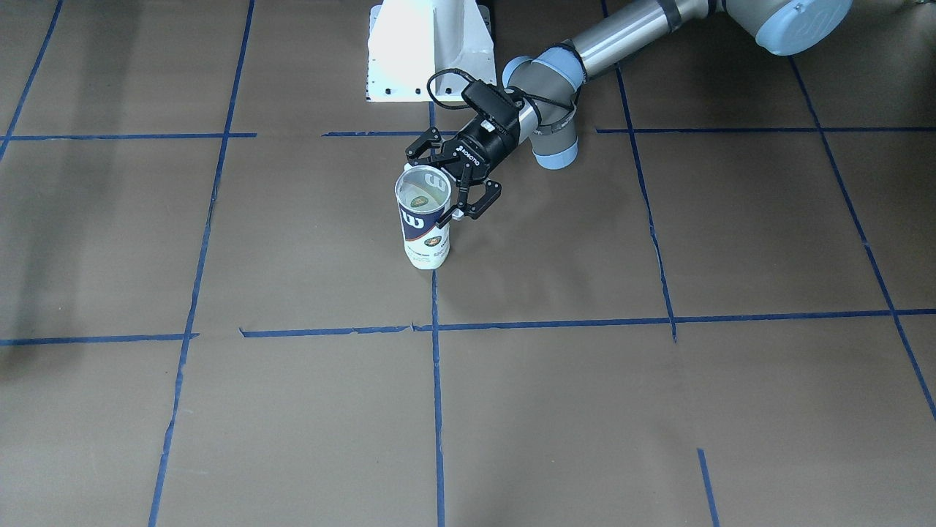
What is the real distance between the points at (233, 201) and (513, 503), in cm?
69.8
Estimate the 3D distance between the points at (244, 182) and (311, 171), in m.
0.12
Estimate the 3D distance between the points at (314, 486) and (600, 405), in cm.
44.5
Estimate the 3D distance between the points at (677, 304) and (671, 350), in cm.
8.6
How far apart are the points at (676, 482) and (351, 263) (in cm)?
62.2
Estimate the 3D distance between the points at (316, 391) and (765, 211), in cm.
87.4
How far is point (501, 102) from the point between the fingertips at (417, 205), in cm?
18.3
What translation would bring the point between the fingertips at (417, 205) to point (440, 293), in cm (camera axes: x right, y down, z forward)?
2.5, 13.2, 13.1
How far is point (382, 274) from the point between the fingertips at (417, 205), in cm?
19.5
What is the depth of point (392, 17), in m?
0.99
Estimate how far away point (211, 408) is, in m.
0.77
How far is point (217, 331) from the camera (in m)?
0.82
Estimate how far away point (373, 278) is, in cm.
86.4
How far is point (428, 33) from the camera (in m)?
0.95
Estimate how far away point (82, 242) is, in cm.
86.9
